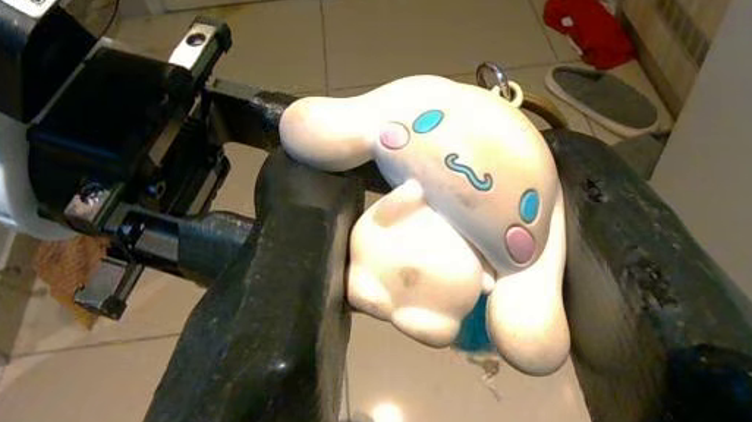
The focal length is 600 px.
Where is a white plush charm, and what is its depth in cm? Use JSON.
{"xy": [469, 223], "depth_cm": 8.7}
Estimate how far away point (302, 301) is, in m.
0.062
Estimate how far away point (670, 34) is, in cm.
102.8
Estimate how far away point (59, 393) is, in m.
0.919
